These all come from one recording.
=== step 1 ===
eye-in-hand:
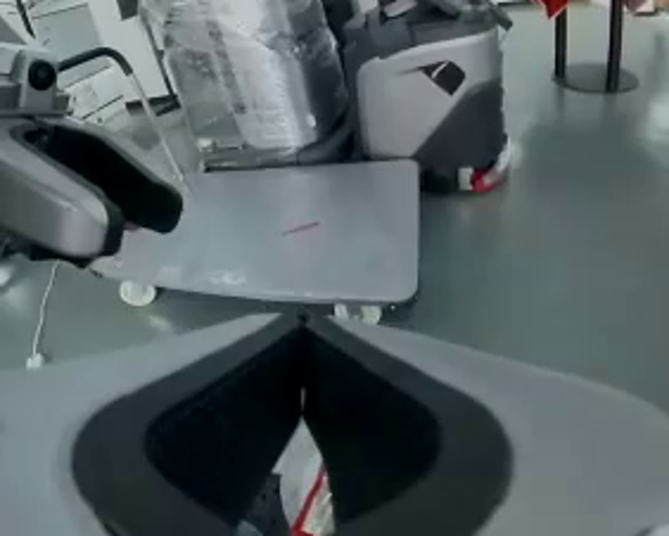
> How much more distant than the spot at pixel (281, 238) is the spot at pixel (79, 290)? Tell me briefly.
About 25.1 cm.
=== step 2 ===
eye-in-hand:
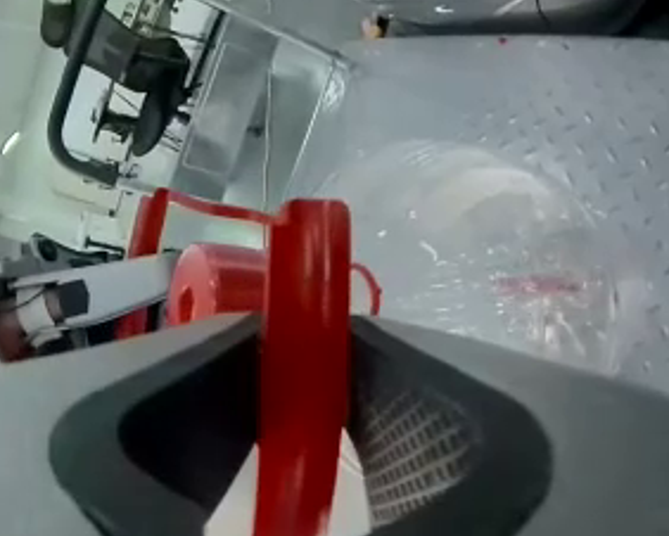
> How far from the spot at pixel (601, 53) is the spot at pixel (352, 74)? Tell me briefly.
The distance is about 60.2 cm.
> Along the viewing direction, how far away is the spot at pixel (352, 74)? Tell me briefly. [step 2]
Maybe 84.4 cm.
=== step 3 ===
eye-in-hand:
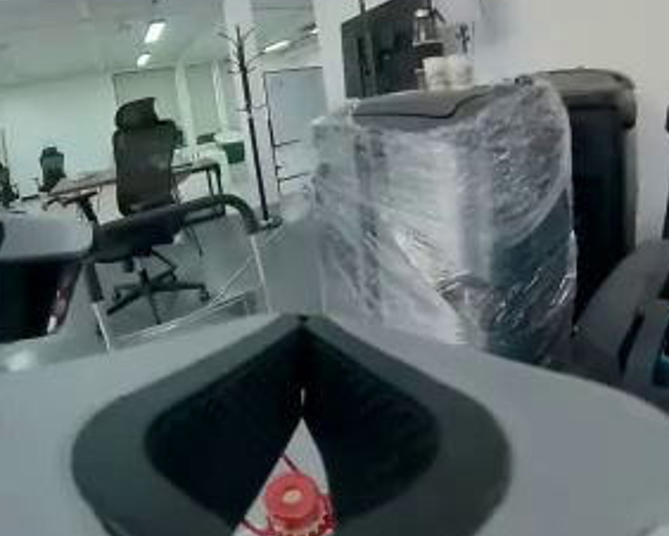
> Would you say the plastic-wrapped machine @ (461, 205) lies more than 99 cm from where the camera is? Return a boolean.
false
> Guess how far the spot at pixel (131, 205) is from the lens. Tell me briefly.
Looks like 188.7 cm.
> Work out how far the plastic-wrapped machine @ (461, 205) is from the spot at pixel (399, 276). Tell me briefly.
Around 22.9 cm, point to point.
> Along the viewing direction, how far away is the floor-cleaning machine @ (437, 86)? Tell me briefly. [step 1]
It's about 103.9 cm away.
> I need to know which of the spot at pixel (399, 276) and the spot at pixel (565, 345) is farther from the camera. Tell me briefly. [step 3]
I think the spot at pixel (565, 345).
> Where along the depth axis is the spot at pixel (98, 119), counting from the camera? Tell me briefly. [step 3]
Somewhere near 527.7 cm.
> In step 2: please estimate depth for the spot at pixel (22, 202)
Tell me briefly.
Somewhere near 473.8 cm.
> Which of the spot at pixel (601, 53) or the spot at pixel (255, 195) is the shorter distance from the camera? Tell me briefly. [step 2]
The spot at pixel (601, 53), it seems.
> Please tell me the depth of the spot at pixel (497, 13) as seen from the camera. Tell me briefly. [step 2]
Maybe 51.2 cm.
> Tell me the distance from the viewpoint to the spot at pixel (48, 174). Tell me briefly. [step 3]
Approximately 505.0 cm.
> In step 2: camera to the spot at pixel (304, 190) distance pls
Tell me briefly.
Maybe 96.1 cm.
